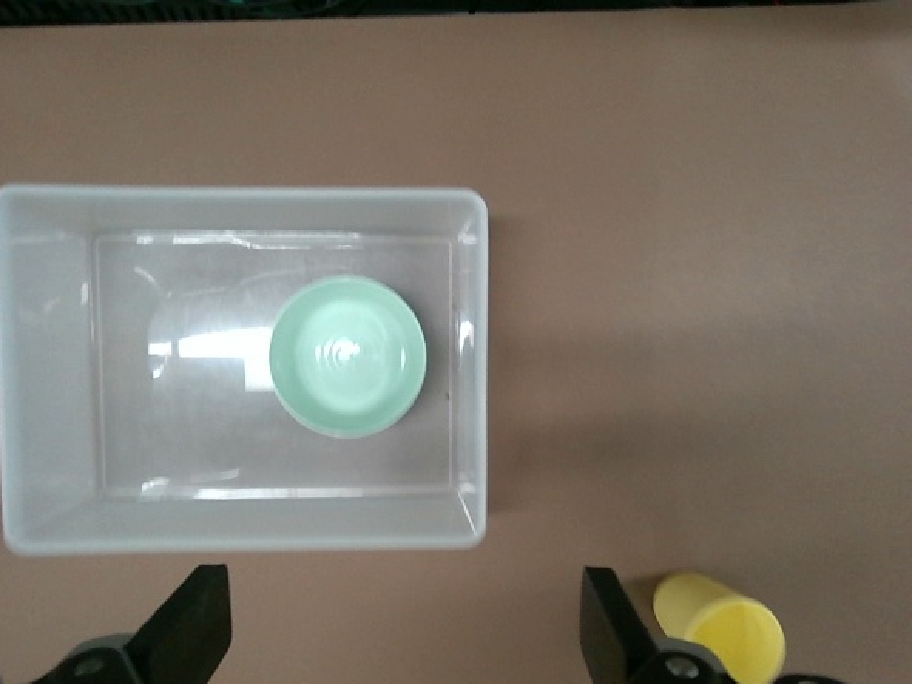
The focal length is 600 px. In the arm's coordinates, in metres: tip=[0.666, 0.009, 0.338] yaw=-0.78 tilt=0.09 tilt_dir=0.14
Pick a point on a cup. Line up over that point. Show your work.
Cup: at (696, 609)
Where the gripper would land: (410, 445)
Error right in the image ≈ 0.213 m
Error up in the image ≈ -0.121 m
Image right, in the arm's axes = (cos(yaw), sin(yaw)) = (cos(-0.78), sin(-0.78)) = (0.711, -0.703)
Image up, in the arm's axes = (-sin(yaw), cos(yaw)) = (0.703, 0.711)
Move = error right × image right + error up × image up = 0.213 × (0.711, -0.703) + (-0.121) × (0.703, 0.711) = (0.066, -0.236) m
New position = tip + move = (0.666, 0.009) + (0.066, -0.236) = (0.732, -0.227) m
Distance to move = √(0.066² + (-0.236)²) = 0.245 m
Lined up before moving (within 0.02 m)? 0.245 ≥ 0.02, so no
